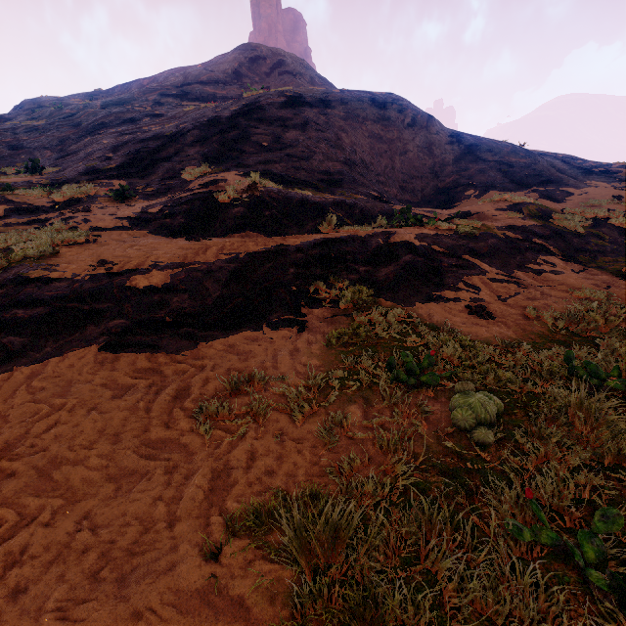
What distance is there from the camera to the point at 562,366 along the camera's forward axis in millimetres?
3500

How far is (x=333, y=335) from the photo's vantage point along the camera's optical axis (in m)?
4.27

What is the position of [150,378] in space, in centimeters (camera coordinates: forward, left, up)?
(366, 190, -76)

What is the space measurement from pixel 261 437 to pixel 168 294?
3169 millimetres

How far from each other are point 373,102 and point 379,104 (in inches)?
13.4

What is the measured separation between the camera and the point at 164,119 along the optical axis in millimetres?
17344

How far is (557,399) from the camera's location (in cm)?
280

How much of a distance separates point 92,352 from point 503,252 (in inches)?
326

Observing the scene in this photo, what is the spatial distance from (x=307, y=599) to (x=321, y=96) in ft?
63.7

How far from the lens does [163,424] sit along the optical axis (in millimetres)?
2895

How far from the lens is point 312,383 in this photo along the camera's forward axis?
3309mm

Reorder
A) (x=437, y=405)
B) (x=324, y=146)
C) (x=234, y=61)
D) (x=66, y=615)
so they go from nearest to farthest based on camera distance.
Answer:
(x=66, y=615) → (x=437, y=405) → (x=324, y=146) → (x=234, y=61)

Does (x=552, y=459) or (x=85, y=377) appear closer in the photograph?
(x=552, y=459)

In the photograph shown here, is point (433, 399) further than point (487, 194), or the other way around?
point (487, 194)

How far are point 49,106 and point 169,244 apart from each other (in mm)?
29137

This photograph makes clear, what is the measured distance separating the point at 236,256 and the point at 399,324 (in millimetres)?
3127

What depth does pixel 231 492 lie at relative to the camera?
2.14 m

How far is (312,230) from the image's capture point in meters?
8.29

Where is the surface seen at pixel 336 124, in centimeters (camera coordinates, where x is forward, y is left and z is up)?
(1511, -116, 909)

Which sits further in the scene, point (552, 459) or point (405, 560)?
point (552, 459)

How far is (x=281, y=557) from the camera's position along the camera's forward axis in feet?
5.52

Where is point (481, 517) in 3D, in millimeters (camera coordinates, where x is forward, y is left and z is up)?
(1820, -981, -1192)

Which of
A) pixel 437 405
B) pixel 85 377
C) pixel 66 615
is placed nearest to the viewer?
pixel 66 615
